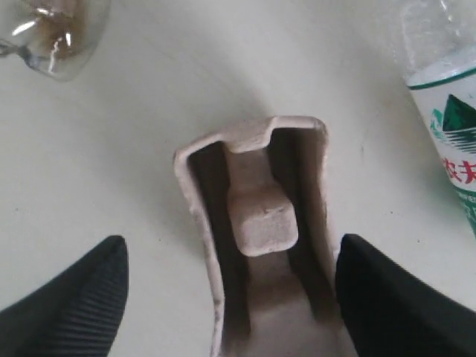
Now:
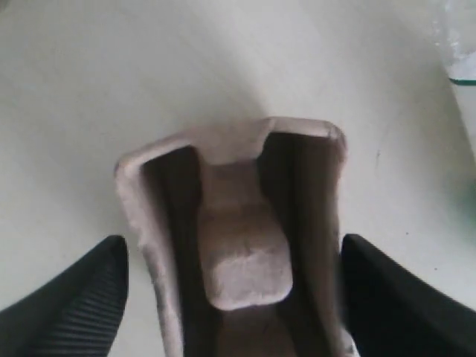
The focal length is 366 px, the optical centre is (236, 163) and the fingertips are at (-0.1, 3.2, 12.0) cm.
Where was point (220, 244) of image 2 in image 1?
[245, 208]
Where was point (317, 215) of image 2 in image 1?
[313, 187]
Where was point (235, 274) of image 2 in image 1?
[257, 229]
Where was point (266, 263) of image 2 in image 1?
[278, 219]
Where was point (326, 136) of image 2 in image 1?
[313, 127]
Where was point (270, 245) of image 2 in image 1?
[280, 207]
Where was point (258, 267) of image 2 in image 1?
[272, 222]
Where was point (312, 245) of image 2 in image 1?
[312, 212]
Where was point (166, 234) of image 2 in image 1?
[205, 208]
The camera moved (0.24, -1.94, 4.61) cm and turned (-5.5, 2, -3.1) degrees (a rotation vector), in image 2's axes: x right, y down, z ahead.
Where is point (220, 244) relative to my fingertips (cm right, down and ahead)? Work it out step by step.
In image 1: (245, 208)
Lens distortion: small
With the camera's turn undone = (245, 208) rotated by (5.5, -2, 3.1) degrees = (231, 173)
Parallax in y = 173 - 244 = -71 px
Pixels from centre = 173 - 163 = 10 px
Depth = (focal length · move down - pixels from centre · move ahead) / parallax = (366 · (-1.94) - 10 · 4.61) / (-71) = (-710.04 - 46.1) / (-71) = -756.14 / (-71) = 10.6 cm
Right of the camera = (x - centre x) · depth / focal length = (220 - 236) · 10.6 / 366 = -0.5 cm
Down from the camera = (y - centre y) · depth / focal length = (244 - 163) · 10.6 / 366 = 2.3 cm
Offset = (right, down, depth) - fingertips = (-0.5, 2.3, 10.6) - (-0.1, 3.2, 12.0) = (-0.4, -0.9, -1.4) cm
Would closing now pinch that exact spot? maybe
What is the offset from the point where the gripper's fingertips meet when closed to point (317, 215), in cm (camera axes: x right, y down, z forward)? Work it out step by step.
In image 1: (313, 187)
Lens distortion: small
With the camera's turn undone = (313, 187) rotated by (5.5, -2, 3.1) degrees = (299, 156)
Parallax in y = 156 - 215 = -59 px
Pixels from centre = 156 - 163 = -7 px
Depth = (focal length · move down - pixels from centre · move ahead) / parallax = (366 · (-1.94) - (-7) · 4.61) / (-59) = (-710.04 - (-32.27)) / (-59) = -677.77 / (-59) = 11.5 cm
Right of the camera = (x - centre x) · depth / focal length = (317 - 236) · 11.5 / 366 = 2.5 cm
Down from the camera = (y - centre y) · depth / focal length = (215 - 163) · 11.5 / 366 = 1.6 cm
Offset = (right, down, depth) - fingertips = (2.5, 1.6, 11.5) - (-0.1, 3.2, 12.0) = (2.6, -1.6, -0.5) cm
Would closing now pinch that exact spot? maybe
